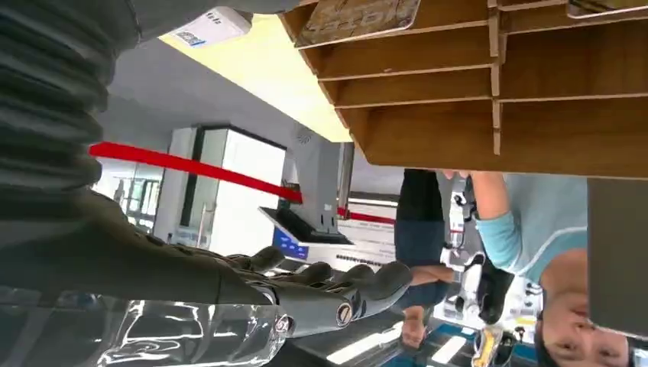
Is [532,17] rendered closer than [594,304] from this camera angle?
Yes

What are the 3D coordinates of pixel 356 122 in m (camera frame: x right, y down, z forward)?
(0.025, -0.049, 0.256)

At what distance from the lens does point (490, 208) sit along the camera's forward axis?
0.765 meters

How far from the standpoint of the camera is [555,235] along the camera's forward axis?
759 millimetres

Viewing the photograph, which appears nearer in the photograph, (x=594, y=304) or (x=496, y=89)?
(x=496, y=89)

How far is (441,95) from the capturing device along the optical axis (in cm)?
19.8

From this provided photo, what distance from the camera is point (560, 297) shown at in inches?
27.94

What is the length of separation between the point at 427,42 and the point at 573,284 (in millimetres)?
767

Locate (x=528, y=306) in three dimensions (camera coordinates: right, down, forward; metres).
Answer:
(1.102, 0.653, 1.767)

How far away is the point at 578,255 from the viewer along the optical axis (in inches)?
28.66

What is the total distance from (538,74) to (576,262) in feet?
2.424

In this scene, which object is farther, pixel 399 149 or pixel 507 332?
pixel 507 332

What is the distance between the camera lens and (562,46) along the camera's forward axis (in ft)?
0.571

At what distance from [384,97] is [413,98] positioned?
1.9 centimetres

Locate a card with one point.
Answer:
(355, 17)

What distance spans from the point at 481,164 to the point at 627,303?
0.507 feet

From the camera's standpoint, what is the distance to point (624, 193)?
271 millimetres

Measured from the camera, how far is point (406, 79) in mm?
210
